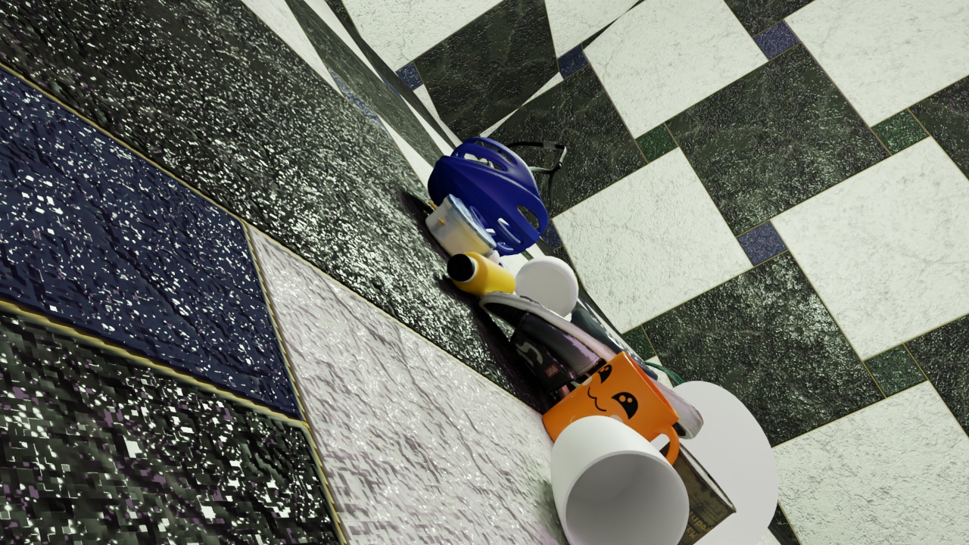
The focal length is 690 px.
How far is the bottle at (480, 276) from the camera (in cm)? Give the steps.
Edges: (447, 263), (514, 289)
Real span ≈ 8.1 cm
Span in the image = √((514 − 447)² + (289 − 263)²) = 72 px
Distance = focal length × real span / span in the image = 690 × 8.1 / 72 = 77.6 cm
